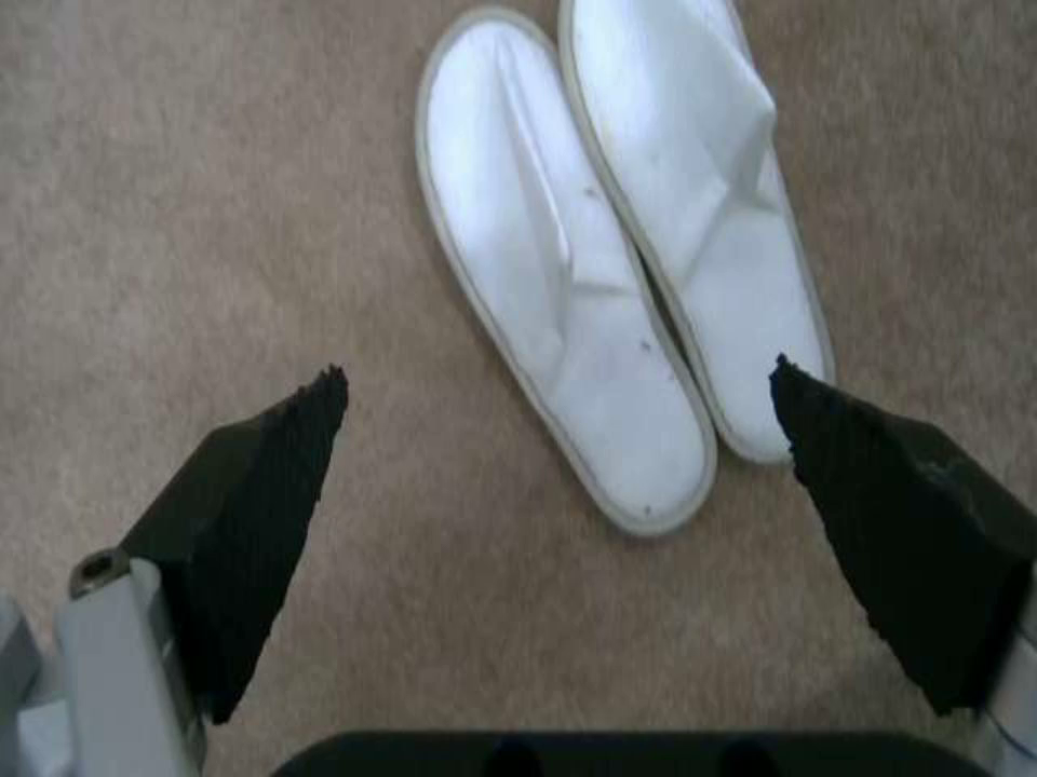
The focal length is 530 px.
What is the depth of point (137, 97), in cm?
32.6
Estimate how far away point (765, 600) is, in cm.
35.4
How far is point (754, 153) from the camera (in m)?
0.287
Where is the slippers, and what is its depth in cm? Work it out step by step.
Location: (563, 291)
Endpoints: (475, 311), (629, 246)
Apparent span = sqrt((629 - 475)^2 + (311 - 246)^2) = 167 px
Actual span ≈ 10.1 cm
Distance from the camera = focal length * actual span / apparent span = 530 * 10.1 / 167 = 32.1 cm
